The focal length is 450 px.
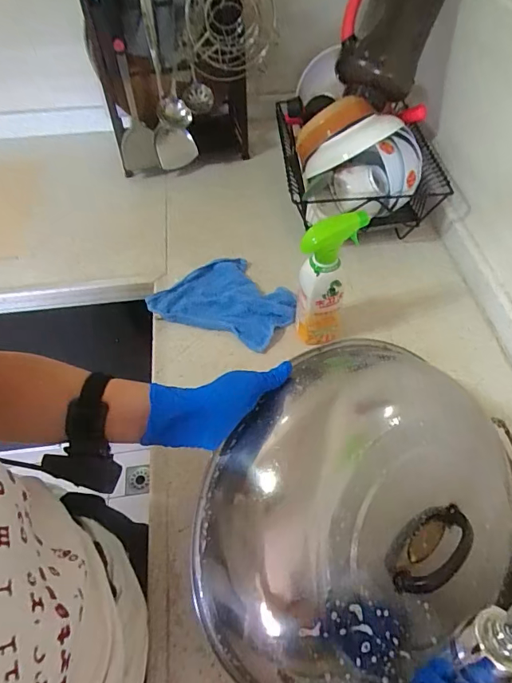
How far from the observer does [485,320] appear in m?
0.759

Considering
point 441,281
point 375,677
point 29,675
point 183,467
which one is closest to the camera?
point 29,675

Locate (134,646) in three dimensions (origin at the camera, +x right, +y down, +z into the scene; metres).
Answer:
(-0.116, 0.291, 0.427)

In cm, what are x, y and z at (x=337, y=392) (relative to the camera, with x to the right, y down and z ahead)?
(8.4, 5.2, 46.3)

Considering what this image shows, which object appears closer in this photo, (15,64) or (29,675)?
(29,675)

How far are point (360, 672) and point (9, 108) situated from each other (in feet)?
4.300

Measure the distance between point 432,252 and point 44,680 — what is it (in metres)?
0.869

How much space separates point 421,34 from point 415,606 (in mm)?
859

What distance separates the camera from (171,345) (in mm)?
764

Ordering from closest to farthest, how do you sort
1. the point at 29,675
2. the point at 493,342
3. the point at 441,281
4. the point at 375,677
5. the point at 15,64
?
1. the point at 29,675
2. the point at 375,677
3. the point at 493,342
4. the point at 441,281
5. the point at 15,64

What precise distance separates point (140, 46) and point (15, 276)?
532 millimetres

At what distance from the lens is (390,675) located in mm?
424

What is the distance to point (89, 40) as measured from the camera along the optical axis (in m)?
0.871

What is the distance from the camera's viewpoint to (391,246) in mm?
904

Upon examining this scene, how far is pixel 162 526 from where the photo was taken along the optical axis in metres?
0.590

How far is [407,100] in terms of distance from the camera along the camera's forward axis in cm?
87.7

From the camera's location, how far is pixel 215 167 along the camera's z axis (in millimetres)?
1037

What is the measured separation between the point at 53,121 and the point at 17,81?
0.355 ft

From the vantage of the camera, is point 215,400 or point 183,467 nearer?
point 215,400

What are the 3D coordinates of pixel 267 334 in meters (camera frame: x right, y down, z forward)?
(0.019, -0.011, 0.741)

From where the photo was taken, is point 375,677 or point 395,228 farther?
point 395,228

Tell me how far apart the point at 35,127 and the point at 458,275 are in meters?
1.056

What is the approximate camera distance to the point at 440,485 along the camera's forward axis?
470mm
